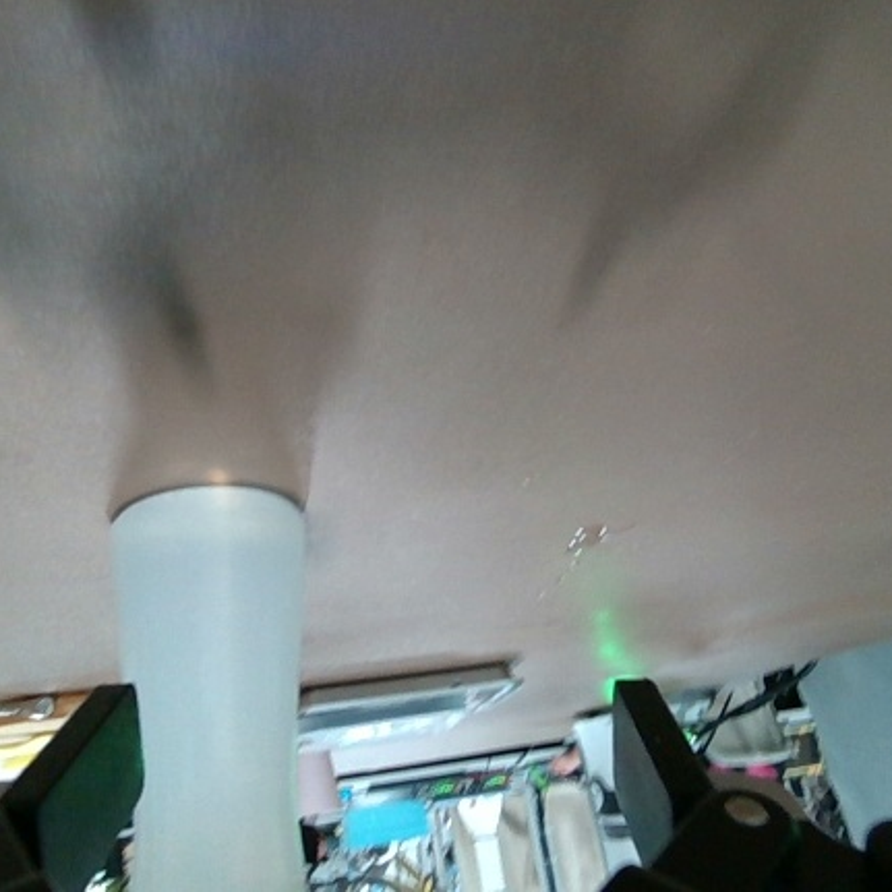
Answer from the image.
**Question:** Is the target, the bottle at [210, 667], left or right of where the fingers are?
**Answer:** Left

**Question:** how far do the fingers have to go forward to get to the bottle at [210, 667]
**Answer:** About 8.6 cm

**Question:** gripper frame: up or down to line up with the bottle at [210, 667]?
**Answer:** Down

